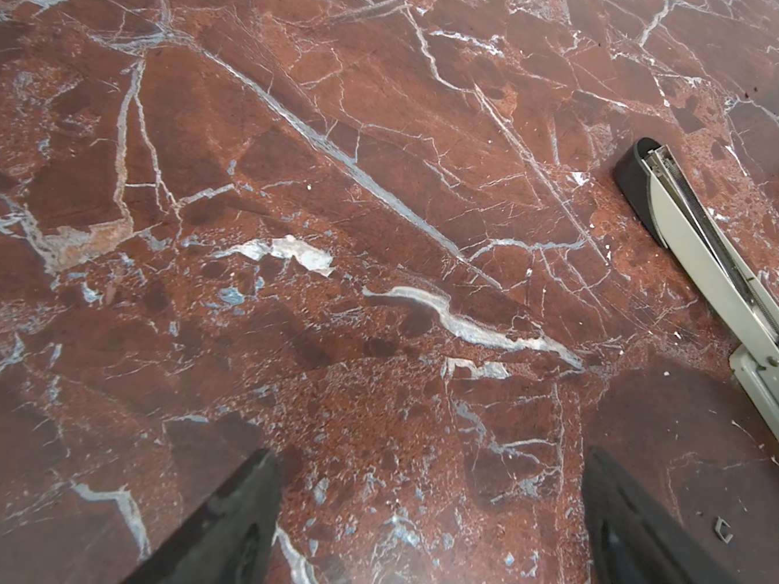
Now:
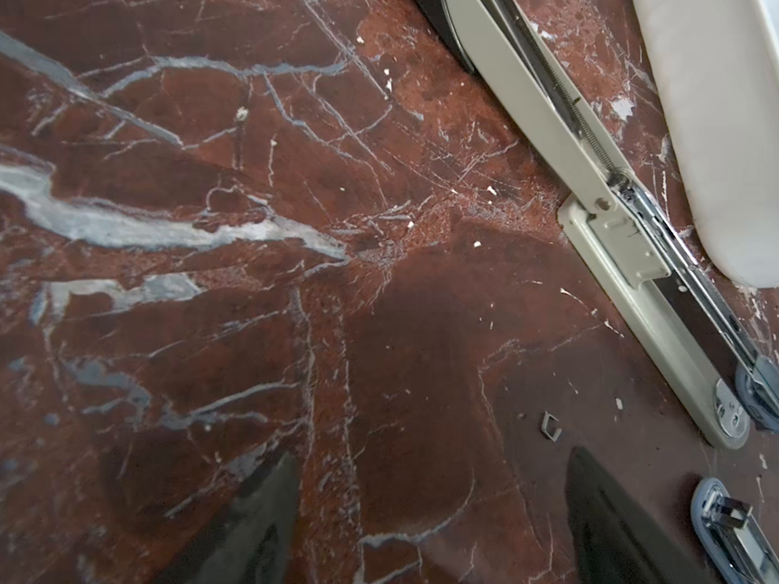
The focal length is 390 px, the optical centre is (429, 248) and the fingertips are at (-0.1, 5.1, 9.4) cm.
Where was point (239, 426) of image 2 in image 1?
[525, 461]
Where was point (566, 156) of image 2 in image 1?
[740, 319]
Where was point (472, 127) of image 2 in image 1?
[663, 287]
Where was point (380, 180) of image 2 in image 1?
[602, 319]
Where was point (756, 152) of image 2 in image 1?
out of view
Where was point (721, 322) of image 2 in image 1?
out of view
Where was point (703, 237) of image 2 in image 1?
out of view
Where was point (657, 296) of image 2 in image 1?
out of view
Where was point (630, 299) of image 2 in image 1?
out of view
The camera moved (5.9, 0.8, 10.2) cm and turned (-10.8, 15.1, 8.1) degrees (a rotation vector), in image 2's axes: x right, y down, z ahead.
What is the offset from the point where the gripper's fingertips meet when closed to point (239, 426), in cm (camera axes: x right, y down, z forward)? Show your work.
Match in image 1: (525, 461)
Lens distortion: small
Corrected for the turn = (525, 461) rotated by (10.8, -15.1, -8.1) degrees = (438, 361)
Shift in x = 438 - 239 = 199 px
Pixels from centre = 438 - 429 = 9 px
Depth = (focal length * move right - pixels from centre * move ahead) / shift = (390 * 5.9 - 9 * 10.2) / 199 = (2301 - 91.8) / 199 = 2209.2 / 199 = 11.1 cm
Right of the camera ≈ -5.4 cm
Down from the camera ≈ 4.7 cm
Offset = (right, down, depth) - fingertips = (-5.4, 4.7, 11.1) - (-0.1, 5.1, 9.4) = (-5.3, -0.4, 1.7) cm
Between the fingers? no
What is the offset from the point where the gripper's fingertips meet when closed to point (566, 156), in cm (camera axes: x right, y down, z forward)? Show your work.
Match in image 1: (740, 319)
Lens distortion: small, but non-square pixels can throw off triangulation
Depth by eye ≈ 17.2 cm
Right of the camera ≈ 6.0 cm
Down from the camera ≈ -3.8 cm
Offset = (right, down, depth) - fingertips = (6.0, -3.8, 17.2) - (-0.1, 5.1, 9.4) = (6.1, -8.9, 7.8) cm
Between the fingers? no
